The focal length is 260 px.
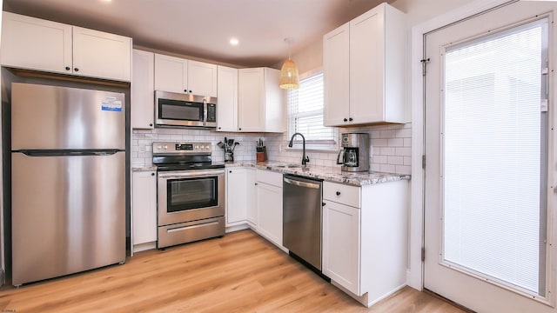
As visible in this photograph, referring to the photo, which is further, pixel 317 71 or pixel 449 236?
pixel 317 71

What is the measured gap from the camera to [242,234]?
3.46 meters

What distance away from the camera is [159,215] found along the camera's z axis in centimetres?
295

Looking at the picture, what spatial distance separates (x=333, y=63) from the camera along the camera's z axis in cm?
246

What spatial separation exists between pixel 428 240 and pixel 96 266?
297cm

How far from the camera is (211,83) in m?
3.52

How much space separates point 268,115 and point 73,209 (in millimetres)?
2419

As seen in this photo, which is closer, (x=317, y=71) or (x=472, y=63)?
(x=472, y=63)

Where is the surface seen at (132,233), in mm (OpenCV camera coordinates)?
(-1582, 836, 2824)

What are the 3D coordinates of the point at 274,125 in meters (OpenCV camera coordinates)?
(-0.06, -0.45, 3.76)

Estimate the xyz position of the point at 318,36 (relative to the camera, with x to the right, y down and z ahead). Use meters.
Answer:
(0.46, -1.41, 3.04)

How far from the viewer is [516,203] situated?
5.40ft

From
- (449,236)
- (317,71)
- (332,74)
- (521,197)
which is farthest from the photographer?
(317,71)

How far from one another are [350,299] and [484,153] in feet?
4.72

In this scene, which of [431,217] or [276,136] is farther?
[276,136]

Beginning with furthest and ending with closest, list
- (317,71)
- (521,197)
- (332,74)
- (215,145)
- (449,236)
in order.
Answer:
(215,145), (317,71), (332,74), (449,236), (521,197)

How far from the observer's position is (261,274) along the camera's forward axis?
7.86 feet

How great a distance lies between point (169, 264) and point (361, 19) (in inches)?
114

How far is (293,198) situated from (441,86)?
1.56 m

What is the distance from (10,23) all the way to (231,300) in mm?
2951

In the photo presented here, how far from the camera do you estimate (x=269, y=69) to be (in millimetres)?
3701

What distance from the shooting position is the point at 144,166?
315cm

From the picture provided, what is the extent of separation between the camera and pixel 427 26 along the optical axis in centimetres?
206
